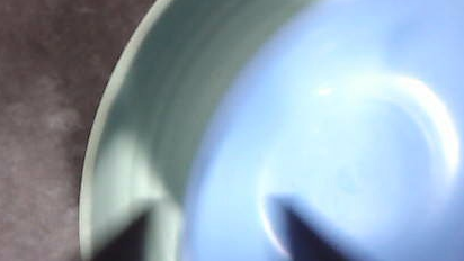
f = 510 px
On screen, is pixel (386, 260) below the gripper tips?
Yes.
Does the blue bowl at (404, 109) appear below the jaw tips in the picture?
No.
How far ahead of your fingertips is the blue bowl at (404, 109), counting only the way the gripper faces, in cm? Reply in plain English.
The blue bowl at (404, 109) lies ahead of the gripper tips, along the gripper axis, by 5.2 centimetres.
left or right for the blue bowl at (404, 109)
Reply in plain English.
For alignment with the blue bowl at (404, 109), the direction of travel is right.
